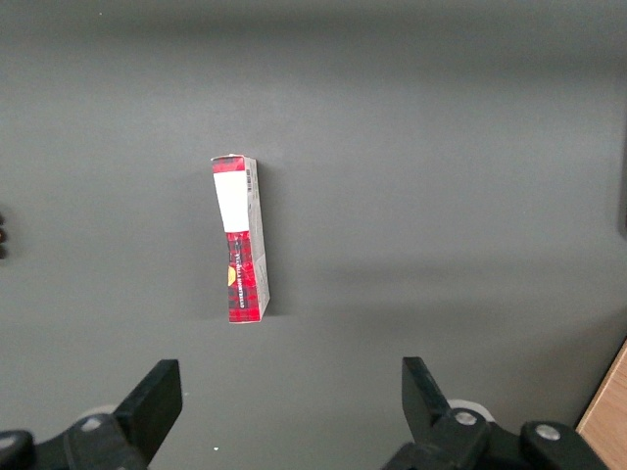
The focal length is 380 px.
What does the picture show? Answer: It shows a narrow red and white box on a grey surface, with a black gripper's fingers at the bottom of the view.
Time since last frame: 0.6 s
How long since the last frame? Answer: 0.6 s
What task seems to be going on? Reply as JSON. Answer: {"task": "possibly picking up the box", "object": "red and white box", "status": "not yet grasped"}
Is the carton at (244, 240) less than 90 centimeters away from where the picture was taken? True or false? Answer: true
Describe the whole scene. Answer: A slim red and white box with a plaid pattern lies on a plain grey surface. Two black gripper fingers reach in from the bottom edge. A wood-coloured object shows at the lower right, and a small dark object is cut off at the left edge.
The spot at (515, 393): more than 110 centimeters from the lens or not? True or false? Answer: false
